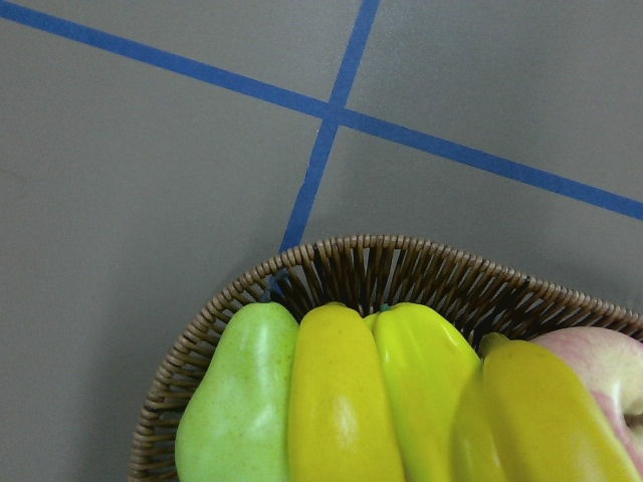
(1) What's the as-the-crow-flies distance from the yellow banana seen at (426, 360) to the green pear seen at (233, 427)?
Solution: about 8.2 cm
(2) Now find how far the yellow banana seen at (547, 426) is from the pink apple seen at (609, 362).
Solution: about 5.9 cm
